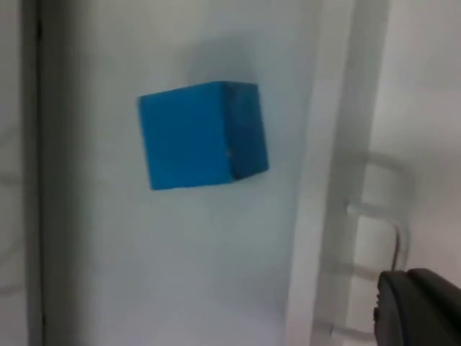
- If the handle and the blue block at [202, 132] exchange spots in this image, where does the blue block at [202, 132] sit relative to the handle, right or left?
- right
- Which way should the handle slide to reach the nearer side edge of the photo, left or right?
- right
- Tearing strips off a print of this image starting at its top, which of the handle or the blue block at [202, 132] is torn away first?
- the blue block
